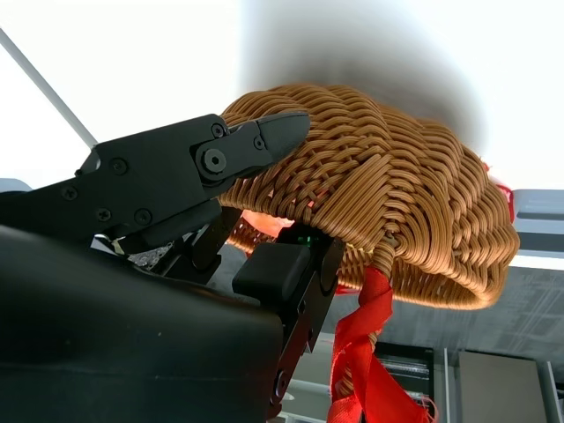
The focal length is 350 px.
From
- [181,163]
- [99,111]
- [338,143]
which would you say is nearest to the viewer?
[181,163]

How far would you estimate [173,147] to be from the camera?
0.084 meters

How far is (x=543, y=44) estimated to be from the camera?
7.53 inches

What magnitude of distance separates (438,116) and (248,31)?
0.471 feet

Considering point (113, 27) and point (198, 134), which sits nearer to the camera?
point (198, 134)

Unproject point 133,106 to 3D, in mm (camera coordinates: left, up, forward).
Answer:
(134, 96, 308)

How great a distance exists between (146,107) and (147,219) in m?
0.261

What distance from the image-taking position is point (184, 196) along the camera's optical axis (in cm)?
8.5

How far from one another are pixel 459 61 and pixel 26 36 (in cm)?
31.3

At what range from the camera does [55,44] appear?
10.43 inches

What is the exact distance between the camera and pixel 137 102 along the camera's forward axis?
0.302m

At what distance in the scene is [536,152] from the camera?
25.7cm

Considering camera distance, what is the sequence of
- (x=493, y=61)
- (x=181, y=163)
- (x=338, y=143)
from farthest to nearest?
(x=493, y=61) → (x=338, y=143) → (x=181, y=163)

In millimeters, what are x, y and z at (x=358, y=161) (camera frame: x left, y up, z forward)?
(-29, 21, 139)

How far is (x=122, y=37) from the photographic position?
0.247 metres

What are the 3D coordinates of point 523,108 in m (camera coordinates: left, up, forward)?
(-0.159, 0.070, 0.228)

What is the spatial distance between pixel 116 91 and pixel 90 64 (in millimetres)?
27

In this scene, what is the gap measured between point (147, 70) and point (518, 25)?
0.247 m

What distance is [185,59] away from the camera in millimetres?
252

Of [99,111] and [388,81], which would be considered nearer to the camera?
[388,81]

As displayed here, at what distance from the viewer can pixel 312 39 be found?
0.218 metres

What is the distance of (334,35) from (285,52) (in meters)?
0.034

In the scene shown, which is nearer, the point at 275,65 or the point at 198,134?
the point at 198,134
